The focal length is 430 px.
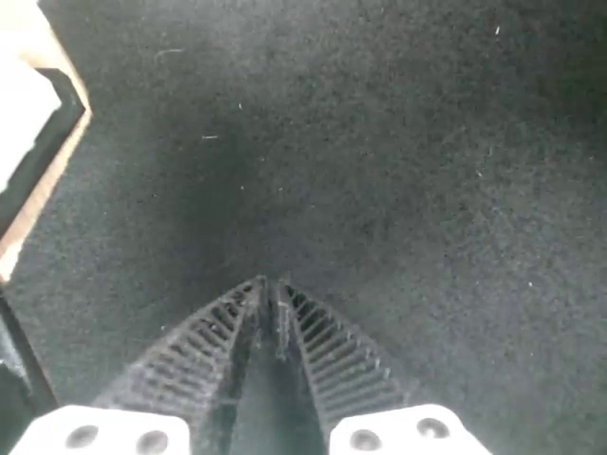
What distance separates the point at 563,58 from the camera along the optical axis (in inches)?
5.23

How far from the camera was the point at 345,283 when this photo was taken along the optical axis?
13.3cm

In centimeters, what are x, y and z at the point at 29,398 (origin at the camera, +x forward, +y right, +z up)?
(13.2, -8.2, -5.4)

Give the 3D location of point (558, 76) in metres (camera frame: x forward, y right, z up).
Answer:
(0.133, 0.080, 0.045)

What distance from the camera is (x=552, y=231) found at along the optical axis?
0.130 metres

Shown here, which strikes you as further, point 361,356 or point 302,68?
point 302,68

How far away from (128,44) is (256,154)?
5.6cm

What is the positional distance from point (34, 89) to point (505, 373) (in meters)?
0.166

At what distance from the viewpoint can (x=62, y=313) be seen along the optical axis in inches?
5.40

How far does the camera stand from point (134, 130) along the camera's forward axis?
0.458ft

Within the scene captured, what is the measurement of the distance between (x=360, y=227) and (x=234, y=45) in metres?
0.071

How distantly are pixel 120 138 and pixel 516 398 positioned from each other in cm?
14.5

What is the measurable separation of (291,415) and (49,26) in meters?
0.147

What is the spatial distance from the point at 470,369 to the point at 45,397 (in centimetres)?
13.0

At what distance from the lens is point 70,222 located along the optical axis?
0.139 m

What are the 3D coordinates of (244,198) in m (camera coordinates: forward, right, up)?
(0.136, -0.017, 0.007)

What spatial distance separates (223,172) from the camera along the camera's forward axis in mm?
137

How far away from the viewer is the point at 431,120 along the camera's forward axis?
0.440ft

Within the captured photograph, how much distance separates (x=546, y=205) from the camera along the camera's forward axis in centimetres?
13.1

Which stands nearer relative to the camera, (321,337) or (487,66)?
(321,337)

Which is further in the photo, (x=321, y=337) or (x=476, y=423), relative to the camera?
(x=476, y=423)
